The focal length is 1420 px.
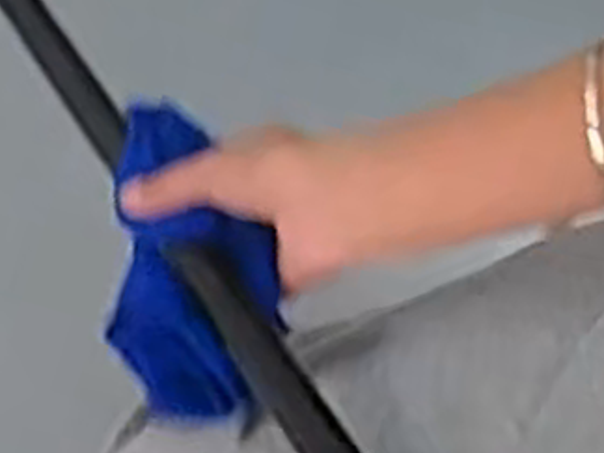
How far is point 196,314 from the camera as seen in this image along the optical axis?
65.0 cm

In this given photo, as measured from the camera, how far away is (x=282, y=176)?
23.65 inches

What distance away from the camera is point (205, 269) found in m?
0.641

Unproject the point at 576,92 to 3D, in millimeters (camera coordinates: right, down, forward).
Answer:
(103, -50, 523)

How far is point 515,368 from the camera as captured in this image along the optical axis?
1.972ft

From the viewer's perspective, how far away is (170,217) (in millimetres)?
649

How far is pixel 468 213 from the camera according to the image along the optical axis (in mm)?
554

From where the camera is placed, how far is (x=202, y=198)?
636 mm

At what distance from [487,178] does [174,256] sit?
0.168 meters

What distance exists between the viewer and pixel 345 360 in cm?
68.9

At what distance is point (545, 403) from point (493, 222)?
3.39 inches

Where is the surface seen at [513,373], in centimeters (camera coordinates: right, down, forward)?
(8.9, 6.2, 60.0)

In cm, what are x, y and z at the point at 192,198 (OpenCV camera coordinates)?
(-4.7, -1.3, 63.9)

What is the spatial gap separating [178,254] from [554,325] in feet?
0.561

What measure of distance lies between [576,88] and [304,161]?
0.126 m

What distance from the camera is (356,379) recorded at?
66.7cm
